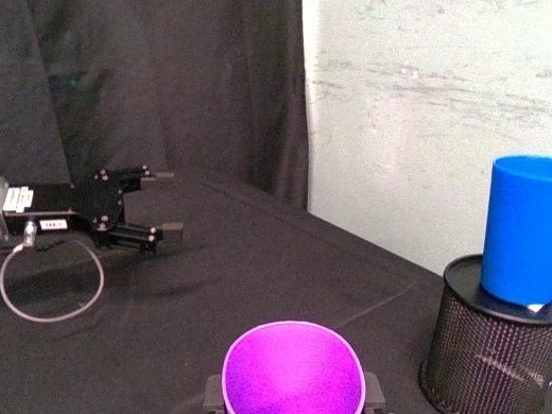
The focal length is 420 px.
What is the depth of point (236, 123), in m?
0.90
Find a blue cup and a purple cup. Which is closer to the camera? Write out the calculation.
Blue cup: at (546, 199), depth ≈ 22.1 cm
Purple cup: at (294, 382), depth ≈ 17.6 cm
Compare the depths: 17.6 < 22.1
Closer to the camera: purple cup
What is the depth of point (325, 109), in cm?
95.0
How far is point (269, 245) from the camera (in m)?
0.55
